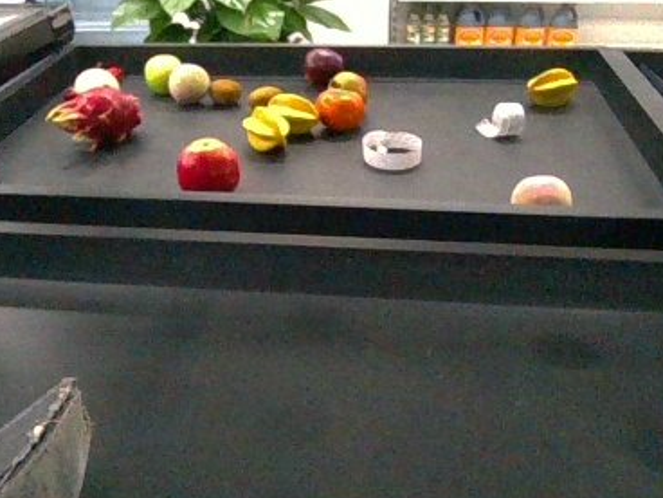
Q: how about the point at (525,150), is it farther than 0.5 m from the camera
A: yes
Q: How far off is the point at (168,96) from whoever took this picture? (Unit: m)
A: 1.454 m
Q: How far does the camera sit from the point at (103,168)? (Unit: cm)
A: 115.9 cm
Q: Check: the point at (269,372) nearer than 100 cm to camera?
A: yes
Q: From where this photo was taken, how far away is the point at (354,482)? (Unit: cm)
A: 62.7 cm
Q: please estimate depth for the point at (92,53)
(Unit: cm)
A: 158.3 cm
